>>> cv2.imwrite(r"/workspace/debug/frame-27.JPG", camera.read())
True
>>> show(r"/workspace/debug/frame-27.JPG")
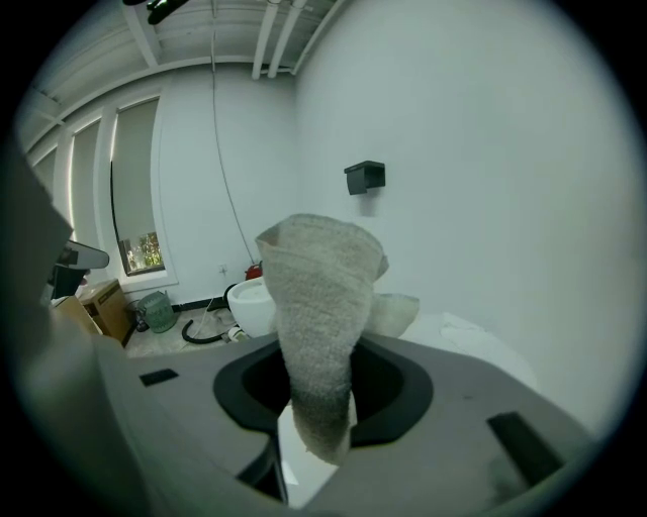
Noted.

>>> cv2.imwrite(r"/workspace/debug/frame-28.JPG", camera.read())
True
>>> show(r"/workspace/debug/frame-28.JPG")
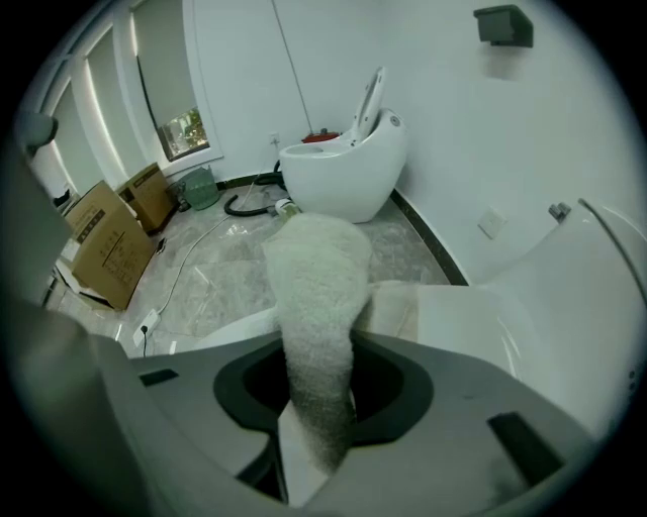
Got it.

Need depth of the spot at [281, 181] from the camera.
roughly 1.290 m
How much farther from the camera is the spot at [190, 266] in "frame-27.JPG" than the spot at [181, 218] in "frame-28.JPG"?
0.208 m
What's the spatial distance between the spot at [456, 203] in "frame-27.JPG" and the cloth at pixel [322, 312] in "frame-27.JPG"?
roughly 0.566 m
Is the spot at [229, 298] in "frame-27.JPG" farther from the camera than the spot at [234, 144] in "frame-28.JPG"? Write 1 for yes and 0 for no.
0
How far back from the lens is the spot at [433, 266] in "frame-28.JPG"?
roughly 0.702 m
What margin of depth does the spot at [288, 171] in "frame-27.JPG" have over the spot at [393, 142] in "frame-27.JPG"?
roughly 1.030 m
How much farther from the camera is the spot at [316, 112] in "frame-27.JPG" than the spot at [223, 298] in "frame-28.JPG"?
0.383 m
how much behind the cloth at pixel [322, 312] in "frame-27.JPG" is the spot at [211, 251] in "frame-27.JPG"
roughly 1.336 m
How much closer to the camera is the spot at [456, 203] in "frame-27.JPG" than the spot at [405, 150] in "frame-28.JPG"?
0.207 m
